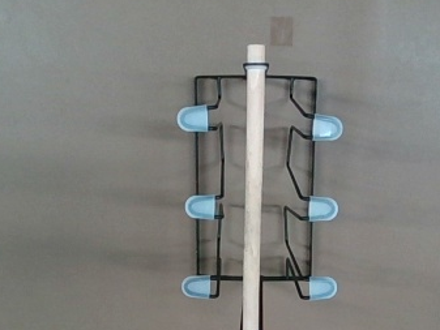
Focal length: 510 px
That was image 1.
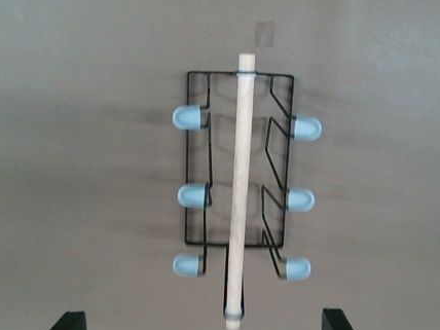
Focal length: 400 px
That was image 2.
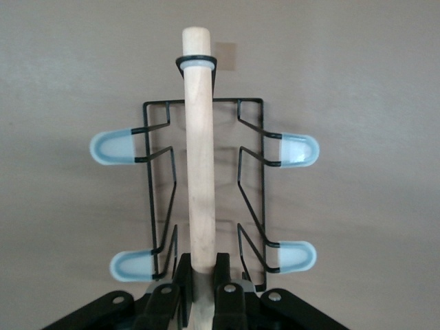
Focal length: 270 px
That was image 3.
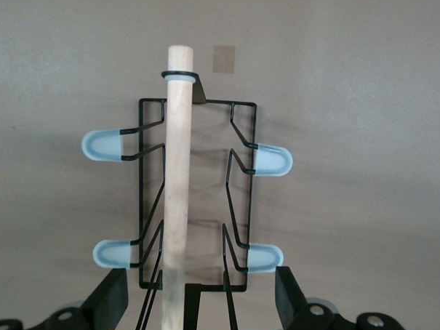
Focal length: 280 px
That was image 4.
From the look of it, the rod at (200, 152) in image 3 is 13.8 cm from the camera.
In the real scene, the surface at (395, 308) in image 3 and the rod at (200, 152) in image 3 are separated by 35.6 cm, point to point.
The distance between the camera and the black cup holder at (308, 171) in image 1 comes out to 56.3 cm.
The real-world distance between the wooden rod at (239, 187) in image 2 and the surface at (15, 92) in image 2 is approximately 33.3 cm.
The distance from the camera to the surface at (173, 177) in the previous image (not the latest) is 30.9 cm.
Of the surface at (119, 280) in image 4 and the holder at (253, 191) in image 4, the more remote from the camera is the holder at (253, 191) in image 4.
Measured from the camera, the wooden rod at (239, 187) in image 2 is 35.4 cm away.
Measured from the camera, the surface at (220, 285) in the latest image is 35.1 cm away.
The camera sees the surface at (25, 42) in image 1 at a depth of 57.2 cm.
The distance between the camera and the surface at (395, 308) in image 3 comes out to 33.5 cm.
